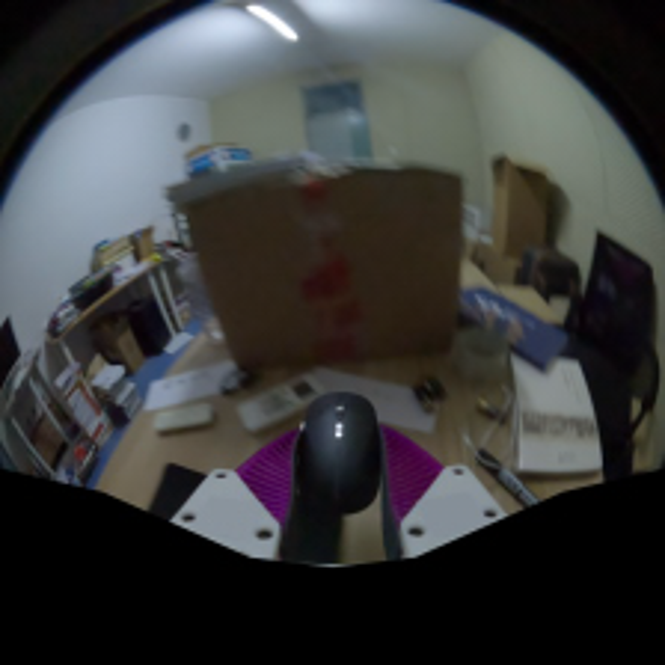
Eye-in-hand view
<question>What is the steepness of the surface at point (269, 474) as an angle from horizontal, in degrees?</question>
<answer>30°</answer>
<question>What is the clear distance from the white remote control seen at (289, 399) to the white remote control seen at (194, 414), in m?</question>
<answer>0.045m</answer>
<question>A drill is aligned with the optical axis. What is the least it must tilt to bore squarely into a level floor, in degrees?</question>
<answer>58°</answer>
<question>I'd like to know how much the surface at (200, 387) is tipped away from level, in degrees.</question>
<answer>0°</answer>
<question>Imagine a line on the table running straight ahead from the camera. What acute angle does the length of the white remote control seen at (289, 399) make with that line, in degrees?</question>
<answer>63°</answer>
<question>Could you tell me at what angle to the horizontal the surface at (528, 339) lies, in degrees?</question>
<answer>6°</answer>
